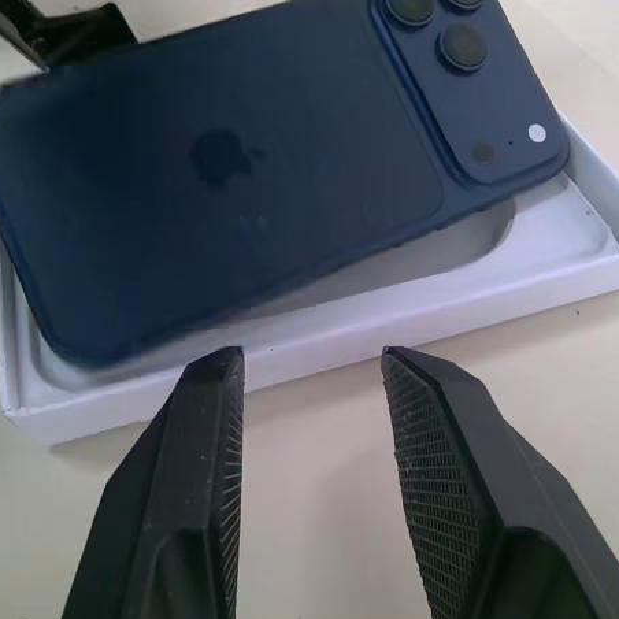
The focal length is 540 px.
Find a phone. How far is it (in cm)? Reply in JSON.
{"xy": [392, 143], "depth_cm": 15.2}
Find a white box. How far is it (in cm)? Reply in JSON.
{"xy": [571, 240], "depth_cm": 16.7}
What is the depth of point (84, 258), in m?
0.135
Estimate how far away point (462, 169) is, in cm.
15.3
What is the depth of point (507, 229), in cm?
17.1
